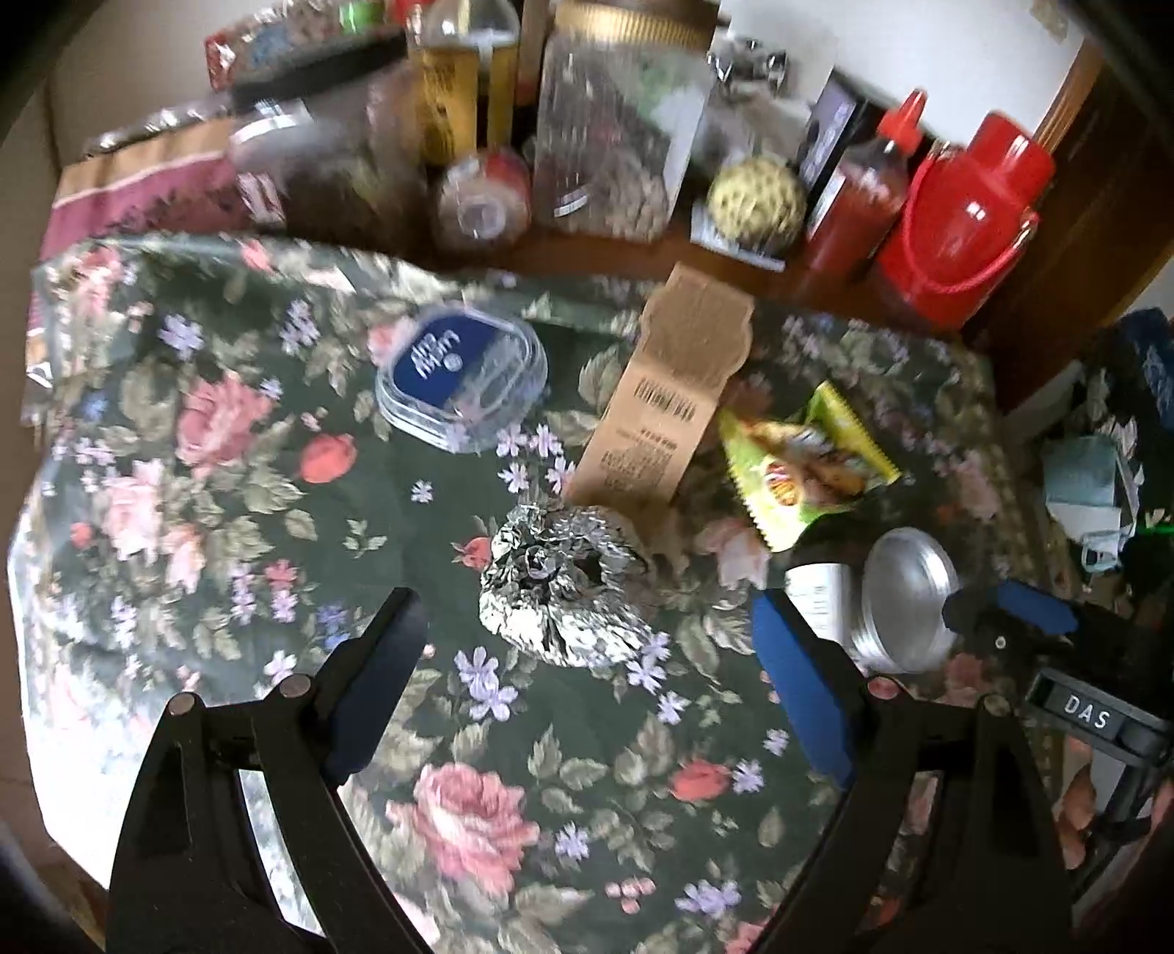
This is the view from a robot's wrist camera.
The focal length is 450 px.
Is the blue label to the right of the sauce bottle or to the left of it, in the image? Answer: left
To reach the green-yellow snack wrapper, does the blue label need to go left or right, judging by the image? Answer: right
is the crumpled foil ball more than 0.1 meters across
(yes/no) Answer: no
Seen from the camera, does the crumpled foil ball have to move closer or farther to get over to the blue label? Answer: farther
Tell me whether the crumpled foil ball has to head closer to the camera or farther from the camera to reach the sauce bottle. Answer: farther
Does the crumpled foil ball appear to the left or to the right of the sauce bottle in the frame? Answer: left
